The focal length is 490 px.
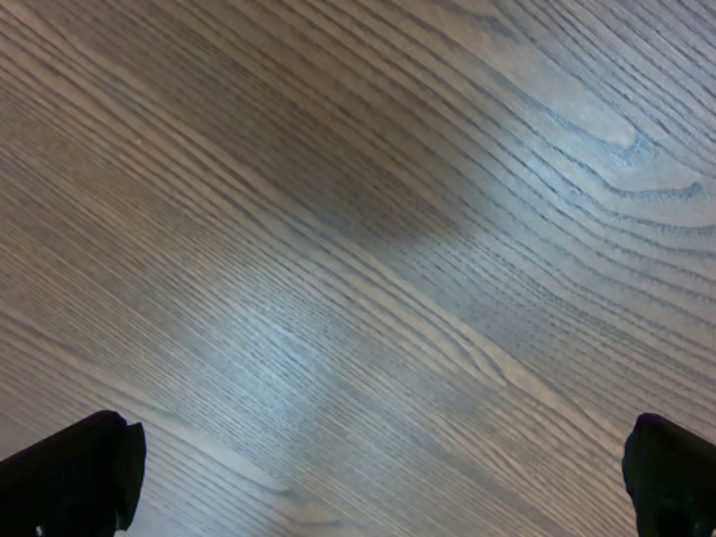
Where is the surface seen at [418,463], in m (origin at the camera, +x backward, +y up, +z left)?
(-0.294, -0.119, -0.037)

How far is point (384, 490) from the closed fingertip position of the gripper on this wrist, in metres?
0.236

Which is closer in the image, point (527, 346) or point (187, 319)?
point (527, 346)

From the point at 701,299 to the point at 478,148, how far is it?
5.36 inches

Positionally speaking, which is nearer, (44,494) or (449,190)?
(44,494)

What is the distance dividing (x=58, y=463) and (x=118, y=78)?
0.715 ft

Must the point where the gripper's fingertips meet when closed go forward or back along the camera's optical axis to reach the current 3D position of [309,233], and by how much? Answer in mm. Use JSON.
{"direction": "forward", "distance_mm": 160}

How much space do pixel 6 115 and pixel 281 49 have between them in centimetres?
15.4

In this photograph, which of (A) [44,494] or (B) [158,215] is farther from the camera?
(B) [158,215]

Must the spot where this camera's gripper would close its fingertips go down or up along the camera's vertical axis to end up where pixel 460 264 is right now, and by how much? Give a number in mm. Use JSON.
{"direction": "up", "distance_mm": 36}

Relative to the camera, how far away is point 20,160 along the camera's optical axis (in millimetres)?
264

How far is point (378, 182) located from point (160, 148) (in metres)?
0.114

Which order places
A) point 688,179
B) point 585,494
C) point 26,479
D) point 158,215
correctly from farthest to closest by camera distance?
point 585,494, point 158,215, point 688,179, point 26,479

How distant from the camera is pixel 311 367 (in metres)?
0.282

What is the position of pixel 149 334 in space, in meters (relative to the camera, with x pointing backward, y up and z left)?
(-0.290, -0.040, 0.124)

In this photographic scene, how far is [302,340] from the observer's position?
27.7 cm

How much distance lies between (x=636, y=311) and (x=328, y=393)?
6.80 inches

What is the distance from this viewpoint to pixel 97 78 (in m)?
0.243

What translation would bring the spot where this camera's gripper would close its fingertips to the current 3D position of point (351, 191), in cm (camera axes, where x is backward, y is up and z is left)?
(-14.9, 7.3, 0.4)

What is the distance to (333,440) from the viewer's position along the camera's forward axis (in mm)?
297

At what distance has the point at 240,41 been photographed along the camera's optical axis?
0.228 meters

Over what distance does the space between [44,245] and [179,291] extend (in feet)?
0.274

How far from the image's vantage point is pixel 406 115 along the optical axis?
0.750 ft

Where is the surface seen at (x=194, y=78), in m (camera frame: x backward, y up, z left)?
(-0.237, 0.093, 0.079)

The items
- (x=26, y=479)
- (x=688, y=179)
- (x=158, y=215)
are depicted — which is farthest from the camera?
(x=158, y=215)

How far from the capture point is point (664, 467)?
0.251 feet

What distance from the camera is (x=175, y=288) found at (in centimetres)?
27.7
